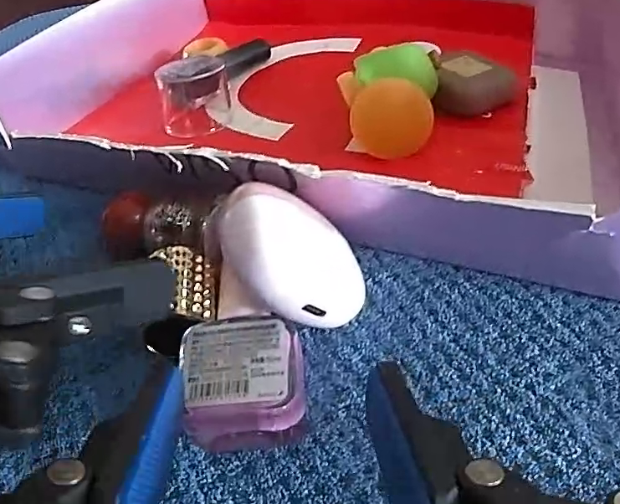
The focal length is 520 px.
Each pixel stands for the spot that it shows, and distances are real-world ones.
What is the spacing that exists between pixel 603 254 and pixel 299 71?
9.11 inches

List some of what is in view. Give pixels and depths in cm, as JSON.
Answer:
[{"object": "pink nail-polish bottle", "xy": [244, 385], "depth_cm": 13.1}, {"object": "orange ball", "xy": [391, 121], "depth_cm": 21.6}, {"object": "grey-brown case", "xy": [477, 84], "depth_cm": 24.2}]

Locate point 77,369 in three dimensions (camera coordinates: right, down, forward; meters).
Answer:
(-0.080, 0.041, 0.161)

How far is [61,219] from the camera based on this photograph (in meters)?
0.225

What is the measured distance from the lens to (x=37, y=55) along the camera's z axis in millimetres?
252

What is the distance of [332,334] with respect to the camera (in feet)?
0.541

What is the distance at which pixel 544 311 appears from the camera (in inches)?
6.34

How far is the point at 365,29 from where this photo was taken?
345mm

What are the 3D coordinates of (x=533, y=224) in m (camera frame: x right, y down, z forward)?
(0.068, -0.008, 0.146)

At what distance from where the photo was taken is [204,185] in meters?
0.187

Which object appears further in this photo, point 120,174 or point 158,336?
point 120,174

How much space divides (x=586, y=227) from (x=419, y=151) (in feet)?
0.346

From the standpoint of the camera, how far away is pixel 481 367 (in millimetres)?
149

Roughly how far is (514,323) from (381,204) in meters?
0.059

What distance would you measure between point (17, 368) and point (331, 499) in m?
0.085

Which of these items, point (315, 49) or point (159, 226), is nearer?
point (159, 226)

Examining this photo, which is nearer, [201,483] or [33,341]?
[33,341]

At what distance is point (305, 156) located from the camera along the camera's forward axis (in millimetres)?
241
